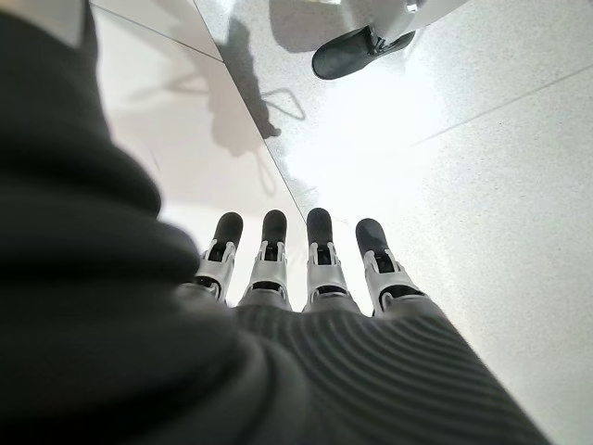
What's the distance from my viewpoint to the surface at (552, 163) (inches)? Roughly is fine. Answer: From where the picture was taken, the surface at (552, 163) is about 21 inches away.
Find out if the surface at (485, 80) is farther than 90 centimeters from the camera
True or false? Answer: false
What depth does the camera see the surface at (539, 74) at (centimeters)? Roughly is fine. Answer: From where the picture was taken, the surface at (539, 74) is about 47 centimeters away.
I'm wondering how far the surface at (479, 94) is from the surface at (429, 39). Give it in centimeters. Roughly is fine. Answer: Straight-line distance, the surface at (429, 39) to the surface at (479, 94): 14 centimeters.
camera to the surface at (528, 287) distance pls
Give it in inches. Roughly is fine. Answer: The distance from the camera to the surface at (528, 287) is 24 inches.
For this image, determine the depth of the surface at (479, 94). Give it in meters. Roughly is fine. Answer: From the viewpoint of this photo, the surface at (479, 94) is 0.50 meters away.
